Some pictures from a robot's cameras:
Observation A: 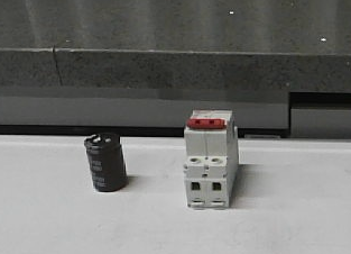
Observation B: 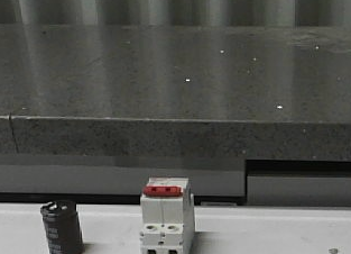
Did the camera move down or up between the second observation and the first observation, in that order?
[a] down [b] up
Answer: [a] down
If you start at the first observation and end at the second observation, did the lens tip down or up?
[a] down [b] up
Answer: [b] up
